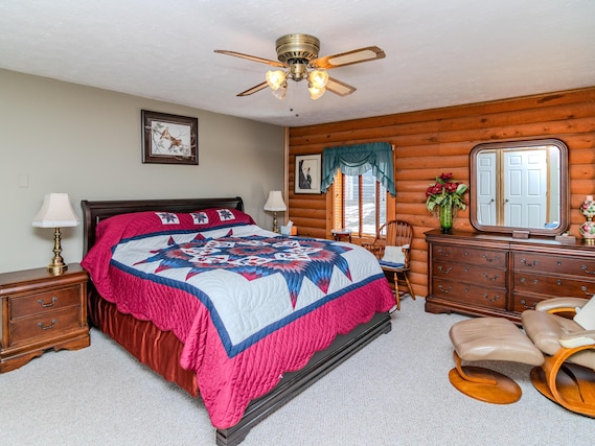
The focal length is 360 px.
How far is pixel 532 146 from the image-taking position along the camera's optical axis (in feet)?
13.0

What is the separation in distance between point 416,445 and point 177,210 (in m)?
3.41

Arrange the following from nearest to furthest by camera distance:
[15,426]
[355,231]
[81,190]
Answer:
1. [15,426]
2. [81,190]
3. [355,231]

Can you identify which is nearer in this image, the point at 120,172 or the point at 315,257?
the point at 315,257

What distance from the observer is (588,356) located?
7.70 ft

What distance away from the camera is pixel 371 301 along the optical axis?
3265mm

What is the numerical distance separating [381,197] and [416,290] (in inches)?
53.4

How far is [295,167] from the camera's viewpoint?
237 inches

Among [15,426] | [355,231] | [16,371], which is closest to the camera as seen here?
[15,426]

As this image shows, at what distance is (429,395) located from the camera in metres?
2.51

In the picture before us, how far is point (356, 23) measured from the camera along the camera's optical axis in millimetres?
2258

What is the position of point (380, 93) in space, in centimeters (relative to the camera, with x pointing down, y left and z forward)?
(-139, -88, 387)

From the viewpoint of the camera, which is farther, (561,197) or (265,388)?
(561,197)

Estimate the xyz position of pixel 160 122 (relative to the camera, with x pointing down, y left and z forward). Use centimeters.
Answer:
(-119, 162, 419)

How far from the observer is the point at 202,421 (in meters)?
2.18

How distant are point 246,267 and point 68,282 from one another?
1.66 m

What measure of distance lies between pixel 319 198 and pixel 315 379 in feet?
11.5

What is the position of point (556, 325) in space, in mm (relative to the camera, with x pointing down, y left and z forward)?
(738, -1865, 2648)

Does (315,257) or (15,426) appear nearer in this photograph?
(15,426)

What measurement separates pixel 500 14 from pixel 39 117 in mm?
3778

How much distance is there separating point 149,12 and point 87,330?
2.64m

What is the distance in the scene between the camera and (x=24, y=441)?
1960 mm

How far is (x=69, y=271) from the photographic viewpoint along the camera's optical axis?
3144 mm
